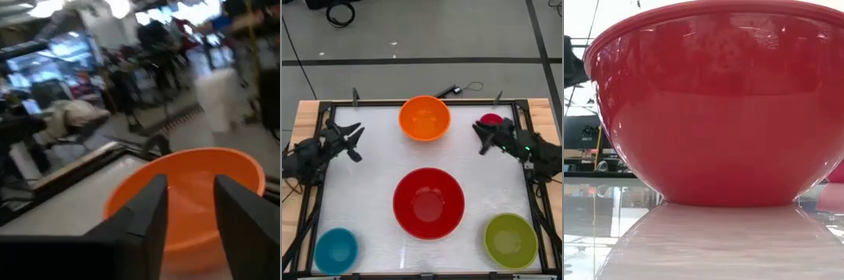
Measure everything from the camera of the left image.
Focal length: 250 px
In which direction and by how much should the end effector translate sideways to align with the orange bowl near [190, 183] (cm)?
right 3.3 centimetres
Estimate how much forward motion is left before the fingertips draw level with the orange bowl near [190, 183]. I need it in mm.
about 284 millimetres
